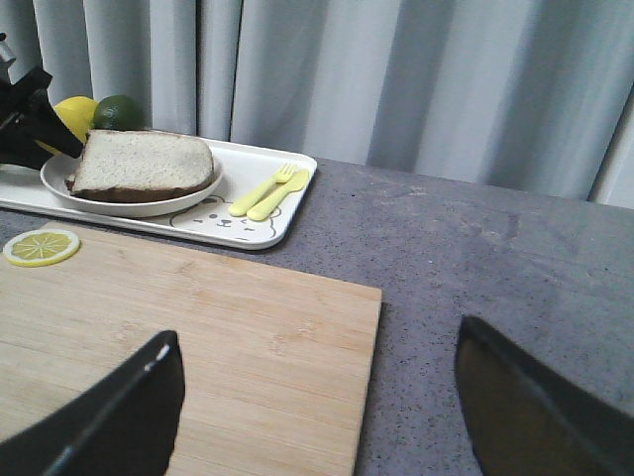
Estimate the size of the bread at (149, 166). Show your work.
True span ≈ 13.7 cm
Edge pixels: (80, 165), (213, 168)
Apparent span = √((213 − 80)² + (168 − 165)²) = 133 px
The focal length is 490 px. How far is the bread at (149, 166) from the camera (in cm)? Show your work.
Distance from the camera = focal length × true span / apparent span = 490 × 13.7 / 133 = 50.5 cm
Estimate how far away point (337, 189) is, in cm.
64.9
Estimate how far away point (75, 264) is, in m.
0.41
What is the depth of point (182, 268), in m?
0.43
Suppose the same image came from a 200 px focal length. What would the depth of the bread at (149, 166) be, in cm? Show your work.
Distance from the camera = focal length × true span / apparent span = 200 × 13.7 / 133 = 20.6 cm
